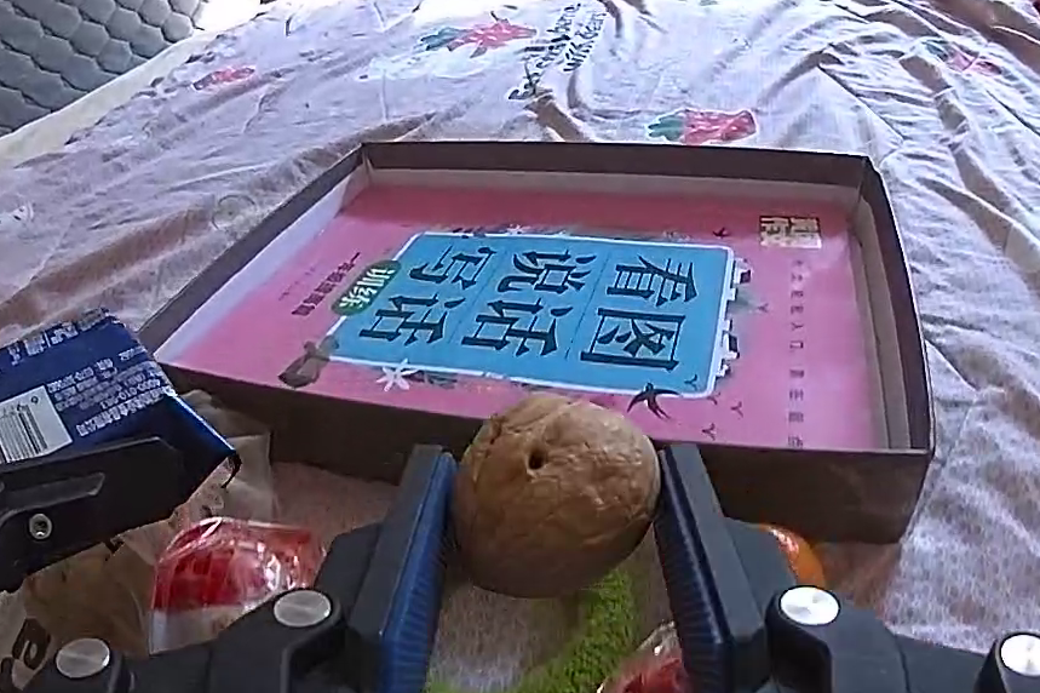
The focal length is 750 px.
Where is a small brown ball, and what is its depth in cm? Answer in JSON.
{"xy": [555, 496], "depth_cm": 10.4}
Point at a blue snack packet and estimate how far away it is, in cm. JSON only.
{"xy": [78, 381], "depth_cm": 14.5}
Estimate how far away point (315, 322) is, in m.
0.333
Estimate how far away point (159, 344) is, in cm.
29.2
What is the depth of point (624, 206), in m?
0.403
